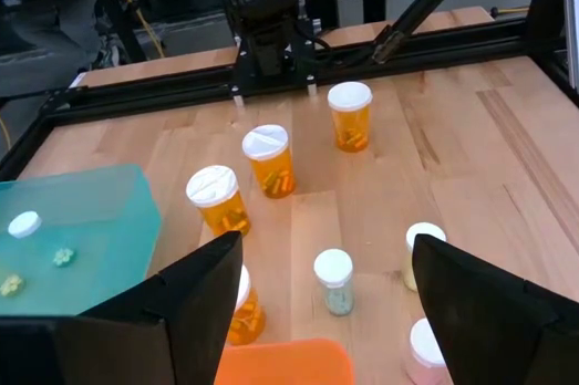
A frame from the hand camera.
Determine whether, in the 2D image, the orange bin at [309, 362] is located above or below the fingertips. Below
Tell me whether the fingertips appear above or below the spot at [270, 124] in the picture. Below
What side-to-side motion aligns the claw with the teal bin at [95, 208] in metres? 0.232 metres left
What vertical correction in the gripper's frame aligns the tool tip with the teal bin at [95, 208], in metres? 0.098 metres down
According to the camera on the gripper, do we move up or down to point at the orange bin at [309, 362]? Down
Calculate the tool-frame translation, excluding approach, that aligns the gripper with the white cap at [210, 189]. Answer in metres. 0.086 metres left / 0.052 metres down
